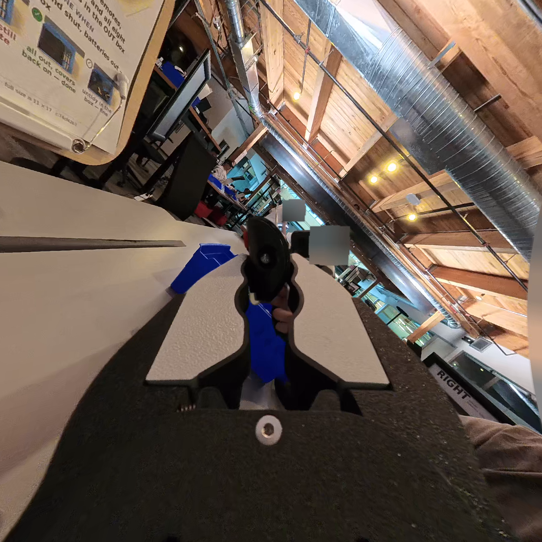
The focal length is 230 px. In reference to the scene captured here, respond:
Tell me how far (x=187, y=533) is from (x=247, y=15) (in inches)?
252.91

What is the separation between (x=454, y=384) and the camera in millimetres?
710

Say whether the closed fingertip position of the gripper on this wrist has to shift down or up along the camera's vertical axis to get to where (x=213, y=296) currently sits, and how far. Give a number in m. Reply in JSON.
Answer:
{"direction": "down", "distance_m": 0.018}

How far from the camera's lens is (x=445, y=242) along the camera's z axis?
14.524ft

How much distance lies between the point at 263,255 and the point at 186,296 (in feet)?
0.13

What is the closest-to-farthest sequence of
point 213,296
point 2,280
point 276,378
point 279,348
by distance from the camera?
point 213,296
point 2,280
point 279,348
point 276,378

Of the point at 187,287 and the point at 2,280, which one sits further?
the point at 187,287

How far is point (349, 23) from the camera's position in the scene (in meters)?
1.94

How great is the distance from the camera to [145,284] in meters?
0.38

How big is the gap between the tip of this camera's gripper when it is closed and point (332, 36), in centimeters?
305.8

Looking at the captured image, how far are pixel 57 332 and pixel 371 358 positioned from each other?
0.27 m

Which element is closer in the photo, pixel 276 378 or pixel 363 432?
pixel 363 432

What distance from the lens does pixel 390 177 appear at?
4766 millimetres

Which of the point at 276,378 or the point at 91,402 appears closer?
the point at 91,402

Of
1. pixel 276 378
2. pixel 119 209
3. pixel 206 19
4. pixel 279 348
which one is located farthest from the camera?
pixel 206 19

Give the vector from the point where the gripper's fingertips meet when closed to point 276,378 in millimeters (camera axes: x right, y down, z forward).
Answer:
(13, 229, 322)

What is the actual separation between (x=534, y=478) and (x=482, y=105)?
3.50m

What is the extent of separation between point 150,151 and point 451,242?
5.15 m

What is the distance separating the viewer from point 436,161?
2.32 metres

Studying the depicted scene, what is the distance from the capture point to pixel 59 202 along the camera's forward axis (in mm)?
364

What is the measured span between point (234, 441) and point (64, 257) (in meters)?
0.35

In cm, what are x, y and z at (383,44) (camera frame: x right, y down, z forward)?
(94.8, -190.7, 191.6)

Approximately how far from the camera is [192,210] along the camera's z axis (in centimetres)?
162.1

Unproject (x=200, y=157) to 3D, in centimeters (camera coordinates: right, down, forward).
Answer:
(-42.0, -67.6, 135.7)

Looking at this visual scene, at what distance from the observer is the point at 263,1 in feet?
9.47

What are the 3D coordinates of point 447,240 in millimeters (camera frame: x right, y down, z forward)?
(3437, -591, 4426)

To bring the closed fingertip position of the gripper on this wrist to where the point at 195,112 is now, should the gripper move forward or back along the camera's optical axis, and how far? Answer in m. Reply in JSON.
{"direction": "forward", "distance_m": 1.925}
